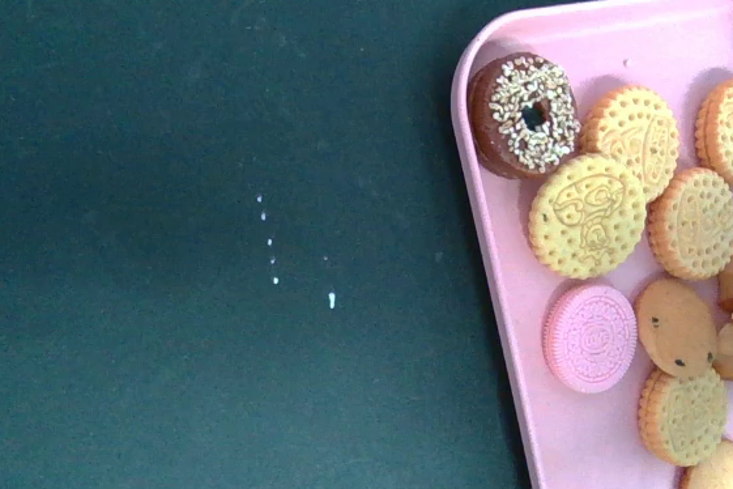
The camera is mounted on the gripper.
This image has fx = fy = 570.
Query: is the small round orange-and-yellow cookie seen at x=588, y=215 over 0.027 m wide
Yes or no?
Result: Yes.
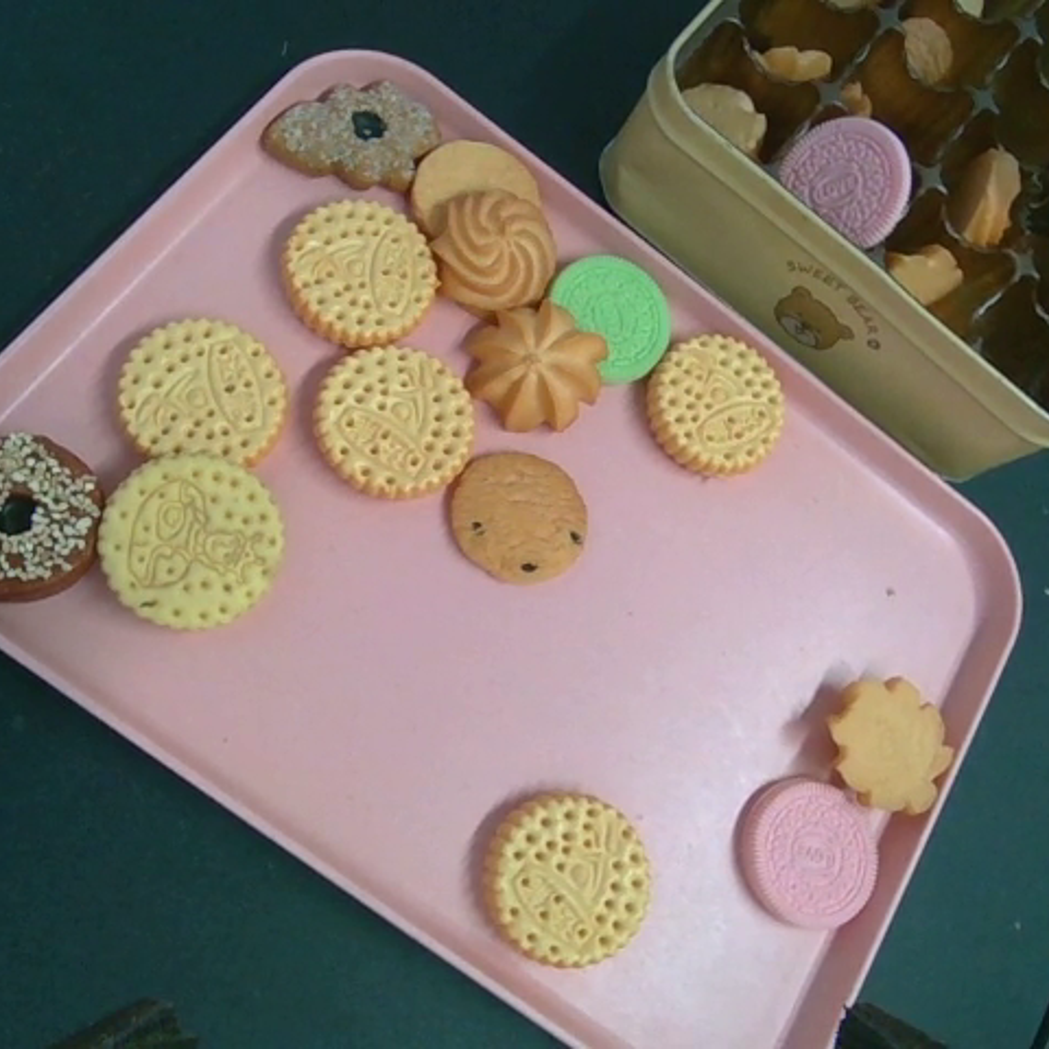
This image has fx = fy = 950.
Query: is the cookie seen at x=394, y=422 over 0.02 m wide
Yes or no?
Result: Yes.
